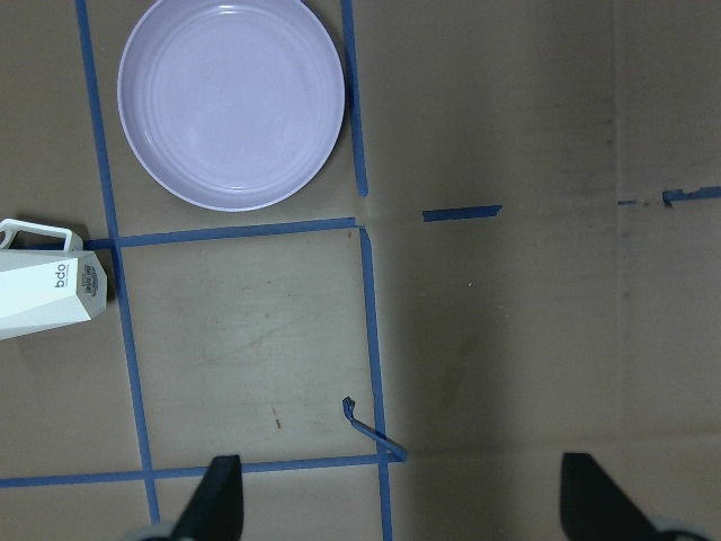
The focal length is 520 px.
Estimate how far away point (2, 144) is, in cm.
48.5
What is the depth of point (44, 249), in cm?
49.8
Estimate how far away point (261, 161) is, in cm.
47.7
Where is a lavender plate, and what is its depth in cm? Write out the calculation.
Location: (231, 102)
Edge pixels: (118, 105), (344, 105)
Apparent size = 344 - 118 = 226 px
Real size ≈ 19.7 cm
Distance from the camera = focal length · real size / apparent size = 520 · 19.7 / 226 = 45.3 cm
